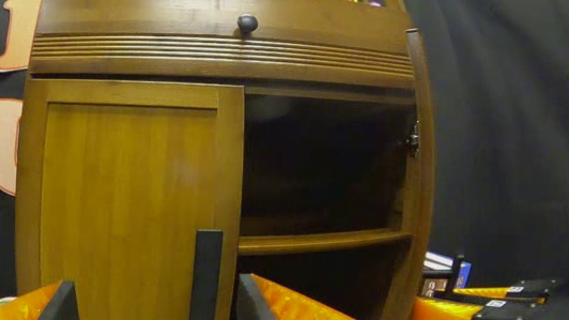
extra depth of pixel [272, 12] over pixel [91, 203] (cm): 8
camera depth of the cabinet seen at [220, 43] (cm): 40
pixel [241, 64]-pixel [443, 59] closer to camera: pixel [241, 64]
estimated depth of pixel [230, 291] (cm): 41
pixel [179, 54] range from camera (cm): 38
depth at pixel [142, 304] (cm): 36
